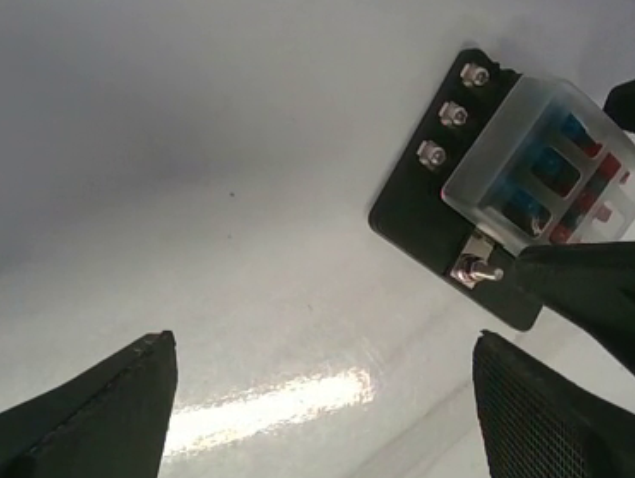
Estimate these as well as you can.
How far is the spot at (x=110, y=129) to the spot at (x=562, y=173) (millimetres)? 138 millimeters.
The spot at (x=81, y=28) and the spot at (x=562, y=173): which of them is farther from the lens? The spot at (x=562, y=173).
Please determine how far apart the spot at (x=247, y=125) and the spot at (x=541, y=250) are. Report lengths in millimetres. 94 millimeters.
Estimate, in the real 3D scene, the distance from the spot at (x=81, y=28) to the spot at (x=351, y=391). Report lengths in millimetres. 138 millimeters.
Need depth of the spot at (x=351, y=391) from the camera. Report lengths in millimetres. 226 millimeters.
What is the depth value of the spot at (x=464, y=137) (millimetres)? 225 millimeters.
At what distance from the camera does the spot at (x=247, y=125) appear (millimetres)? 195 millimeters.
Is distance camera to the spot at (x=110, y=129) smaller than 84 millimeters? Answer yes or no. No.
